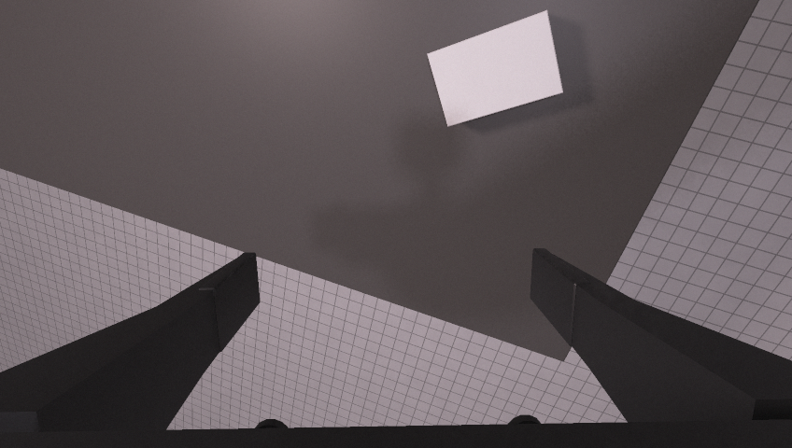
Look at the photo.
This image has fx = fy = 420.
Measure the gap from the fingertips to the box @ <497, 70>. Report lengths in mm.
277 millimetres
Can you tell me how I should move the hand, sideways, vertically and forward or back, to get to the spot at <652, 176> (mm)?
right: 255 millimetres, up: 10 millimetres, forward: 259 millimetres
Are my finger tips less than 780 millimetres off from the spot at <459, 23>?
yes
